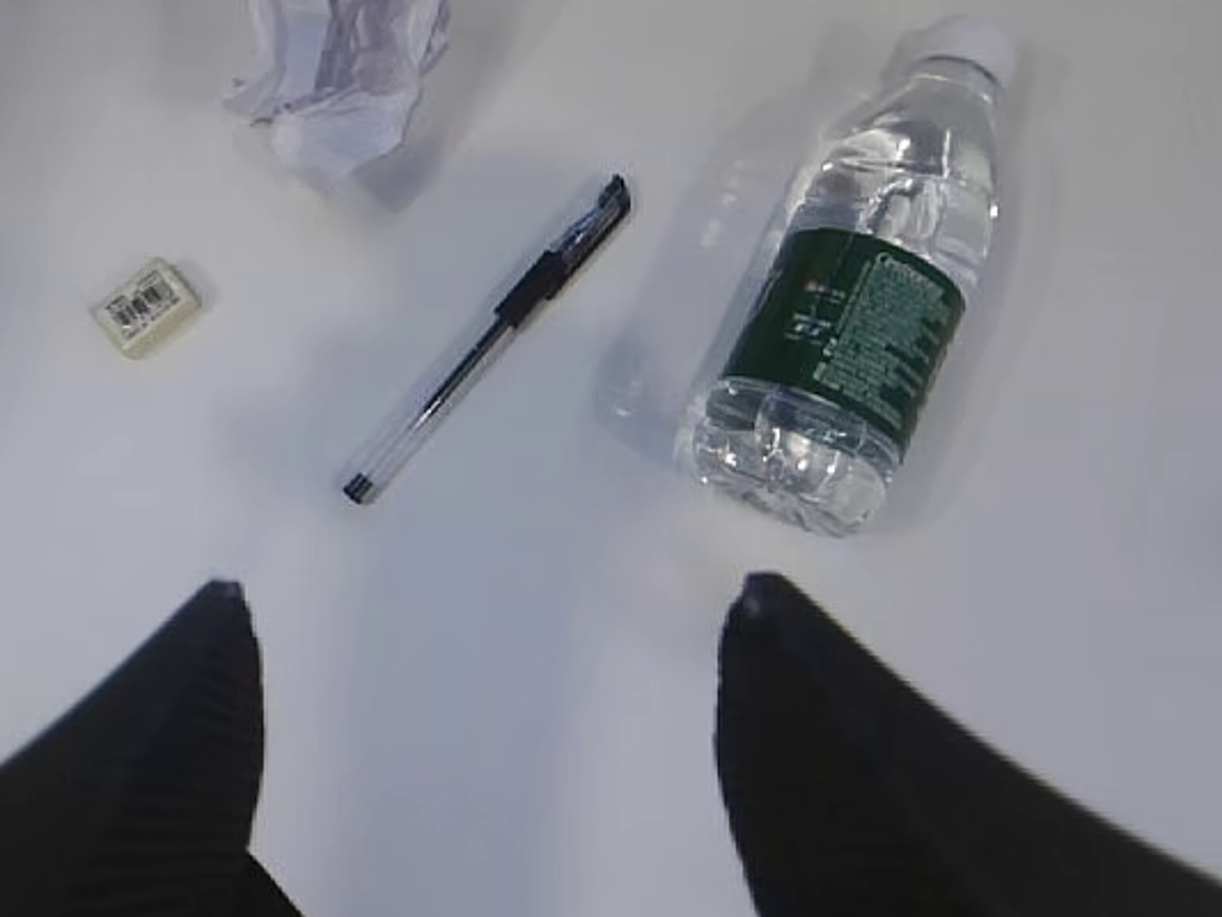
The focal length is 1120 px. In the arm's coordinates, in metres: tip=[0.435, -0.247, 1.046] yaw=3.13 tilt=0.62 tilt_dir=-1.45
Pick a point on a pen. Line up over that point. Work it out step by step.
Pen: at (489, 338)
Spot straight below the gripper: (542, 590)
Gap right in the image ≈ -0.017 m
Gap up in the image ≈ 0.088 m
Image right, in the arm's axes = (cos(yaw), sin(yaw)) = (cos(3.13), sin(3.13)) = (-1.000, 0.012)
Image up, in the arm's axes = (-sin(yaw), cos(yaw)) = (-0.012, -1.000)
Move = gap right × image right + gap up × image up = -0.017 × (-1.000, 0.012) + 0.088 × (-0.012, -1.000) = (0.016, -0.088) m
Target = tip + move = (0.435, -0.247) + (0.016, -0.088) = (0.451, -0.335) m
Distance to move = √(0.016² + (-0.088)²) = 0.089 m
Lined up before moving (within 0.02 m)? 0.089 ≥ 0.02, so no
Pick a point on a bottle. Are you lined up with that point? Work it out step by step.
Bottle: at (856, 306)
Spot straight below the gripper: (542, 590)
Gap right in the image ≈ 0.095 m
Gap up in the image ≈ 0.083 m
Image right, in the arm's axes = (cos(yaw), sin(yaw)) = (cos(3.13), sin(3.13)) = (-1.000, 0.012)
Image up, in the arm's axes = (-sin(yaw), cos(yaw)) = (-0.012, -1.000)
Move = gap right × image right + gap up × image up = 0.095 × (-1.000, 0.012) + 0.083 × (-0.012, -1.000) = (-0.096, -0.082) m
Target = tip + move = (0.435, -0.247) + (-0.096, -0.082) = (0.339, -0.329) m
Distance to move = √((-0.096)² + (-0.082)²) = 0.126 m
Lined up (within 0.02 m)? 0.126 ≥ 0.02, so no
